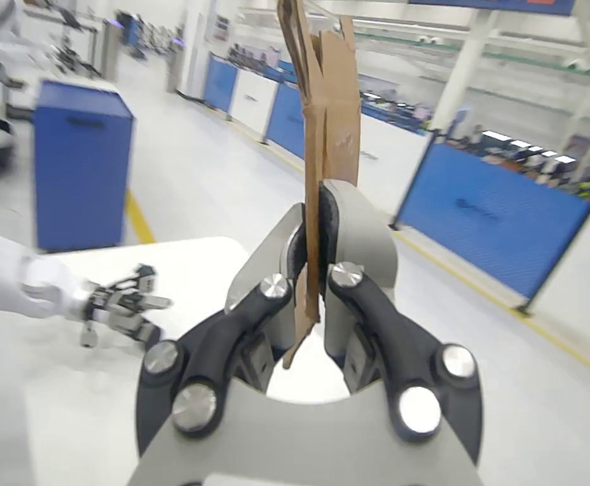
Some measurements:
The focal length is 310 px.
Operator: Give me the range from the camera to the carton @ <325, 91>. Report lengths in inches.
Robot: It's 4.6 inches away.
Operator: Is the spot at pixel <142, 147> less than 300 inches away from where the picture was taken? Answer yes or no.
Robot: Yes.
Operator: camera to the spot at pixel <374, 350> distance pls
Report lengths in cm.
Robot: Depth: 7.9 centimeters.
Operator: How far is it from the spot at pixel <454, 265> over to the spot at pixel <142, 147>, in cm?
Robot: Somewhere around 383.6 centimeters.
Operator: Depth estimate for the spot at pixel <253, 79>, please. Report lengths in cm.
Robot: Looks like 525.1 centimeters.
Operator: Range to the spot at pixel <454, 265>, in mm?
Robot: Estimated at 3036 millimeters.
